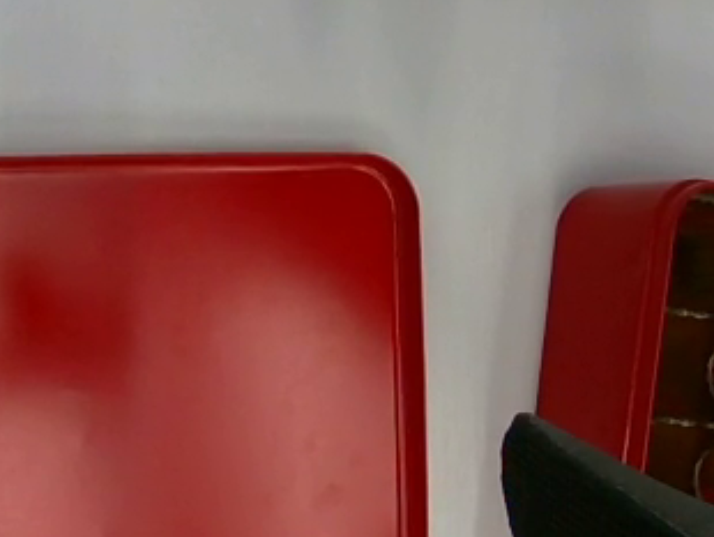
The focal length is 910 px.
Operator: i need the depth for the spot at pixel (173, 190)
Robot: 31.1 cm.
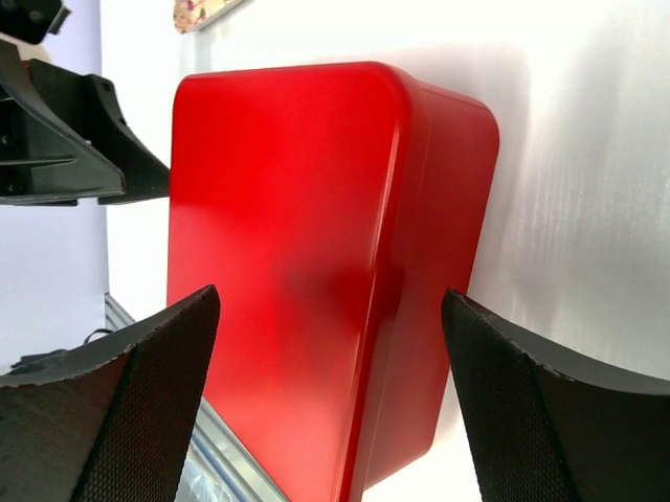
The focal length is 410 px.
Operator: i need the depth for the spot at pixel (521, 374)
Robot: 8.7 cm.
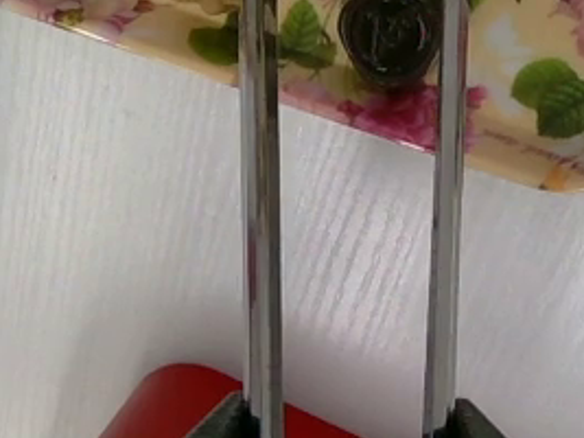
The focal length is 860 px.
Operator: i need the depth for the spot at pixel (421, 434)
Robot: 25.8 cm.
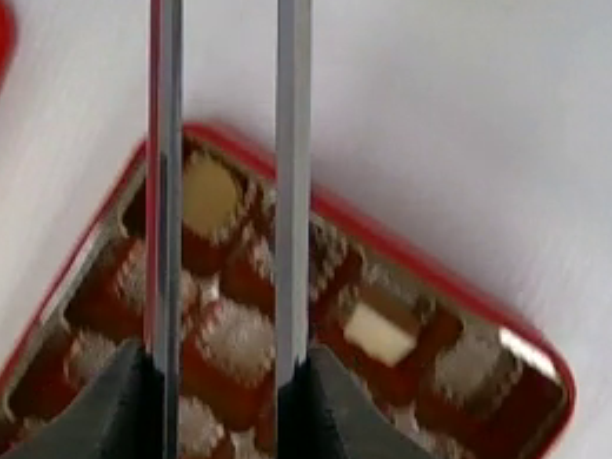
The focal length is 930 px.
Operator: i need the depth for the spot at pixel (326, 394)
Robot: 11.6 cm.
